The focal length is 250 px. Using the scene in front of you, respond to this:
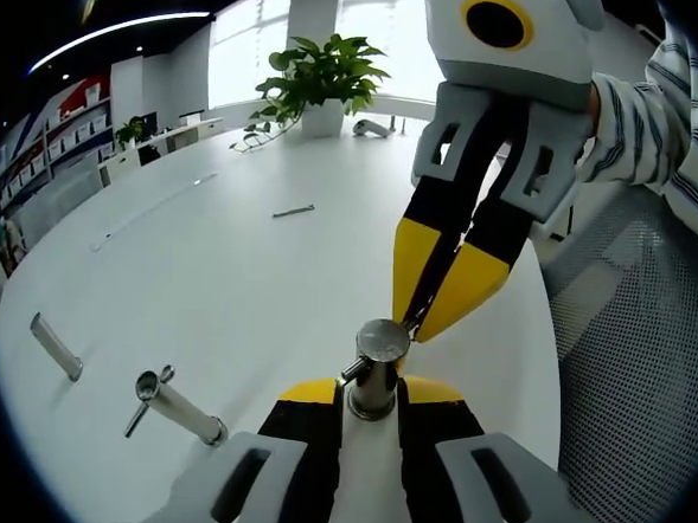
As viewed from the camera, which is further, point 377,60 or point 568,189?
point 377,60

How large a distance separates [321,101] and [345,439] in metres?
0.736

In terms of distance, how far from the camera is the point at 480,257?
89mm

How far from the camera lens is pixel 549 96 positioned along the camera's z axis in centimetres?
5.9

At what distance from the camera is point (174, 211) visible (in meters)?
0.319

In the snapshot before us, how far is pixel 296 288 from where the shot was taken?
197 millimetres

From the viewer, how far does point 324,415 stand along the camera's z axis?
7.6 cm

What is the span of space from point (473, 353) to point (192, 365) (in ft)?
0.631

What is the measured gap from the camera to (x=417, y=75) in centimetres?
174.0

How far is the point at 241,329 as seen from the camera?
16.2cm

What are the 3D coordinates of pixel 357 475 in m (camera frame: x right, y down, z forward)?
(0.002, 0.106, 0.091)

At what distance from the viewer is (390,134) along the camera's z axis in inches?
32.66

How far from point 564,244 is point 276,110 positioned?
725mm

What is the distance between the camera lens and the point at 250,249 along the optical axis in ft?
0.782

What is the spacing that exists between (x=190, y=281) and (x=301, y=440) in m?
0.193

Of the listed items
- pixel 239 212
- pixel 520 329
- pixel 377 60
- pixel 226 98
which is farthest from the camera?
pixel 226 98

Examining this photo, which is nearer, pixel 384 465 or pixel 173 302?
pixel 384 465

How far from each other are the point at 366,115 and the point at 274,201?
1395mm

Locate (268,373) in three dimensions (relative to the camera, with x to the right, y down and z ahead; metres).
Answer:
(-0.050, 0.068, 0.137)

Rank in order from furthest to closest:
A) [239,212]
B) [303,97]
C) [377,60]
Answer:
[377,60], [303,97], [239,212]

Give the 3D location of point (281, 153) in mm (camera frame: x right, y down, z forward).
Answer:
(-167, -264, 556)

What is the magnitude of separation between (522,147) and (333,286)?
0.162m

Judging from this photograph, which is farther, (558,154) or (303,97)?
(303,97)
